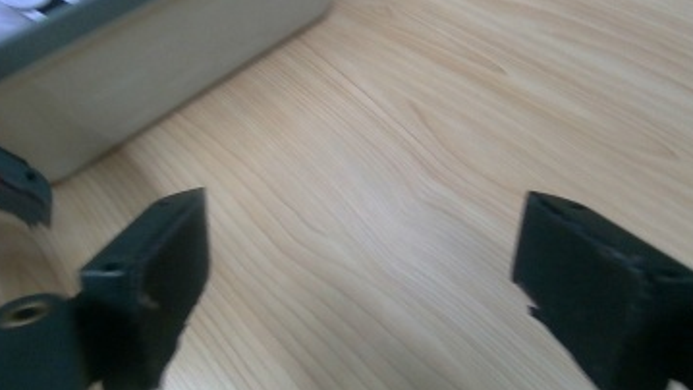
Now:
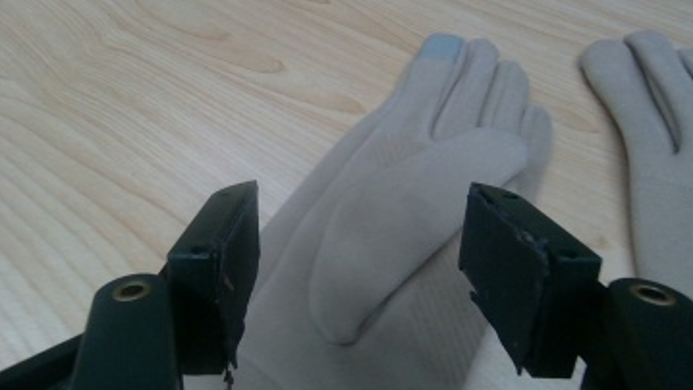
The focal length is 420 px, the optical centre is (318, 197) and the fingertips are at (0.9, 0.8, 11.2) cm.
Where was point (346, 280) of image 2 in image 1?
out of view
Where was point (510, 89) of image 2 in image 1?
out of view
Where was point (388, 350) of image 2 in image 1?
out of view
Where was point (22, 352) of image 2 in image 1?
out of view
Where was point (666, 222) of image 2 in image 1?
out of view
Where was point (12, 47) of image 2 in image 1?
[322, 192]
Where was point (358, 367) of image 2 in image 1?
out of view
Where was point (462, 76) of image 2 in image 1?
out of view
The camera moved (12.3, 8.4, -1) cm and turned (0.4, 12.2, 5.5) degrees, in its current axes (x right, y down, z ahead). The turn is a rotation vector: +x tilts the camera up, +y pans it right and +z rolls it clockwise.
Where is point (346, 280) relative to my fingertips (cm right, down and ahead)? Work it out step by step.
Same point in image 1: out of view, so can't triangulate
Depth by eye ≈ 13.6 cm
Right of the camera = (x − centre x) × depth / focal length = (346 − 318) × 13.6 / 420 = 0.9 cm
Down from the camera = (y − centre y) × depth / focal length = (280 − 197) × 13.6 / 420 = 2.7 cm
From the fingertips = (right, down, depth) − fingertips = (0.9, 2.7, 13.6) − (0.9, 0.8, 11.2) = (0.0, 1.9, 2.4) cm
Between the fingers? no
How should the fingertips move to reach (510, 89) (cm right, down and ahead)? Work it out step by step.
Same point in image 1: out of view, so can't triangulate
Depth by eye ≈ 19.4 cm
Right of the camera = (x − centre x) × depth / focal length = (510 − 318) × 19.4 / 420 = 8.9 cm
Down from the camera = (y − centre y) × depth / focal length = (89 − 197) × 19.4 / 420 = -5.0 cm
From the fingertips = (right, down, depth) − fingertips = (8.9, -5.0, 19.4) − (0.9, 0.8, 11.2) = (8.0, -5.8, 8.2) cm
Between the fingers? no
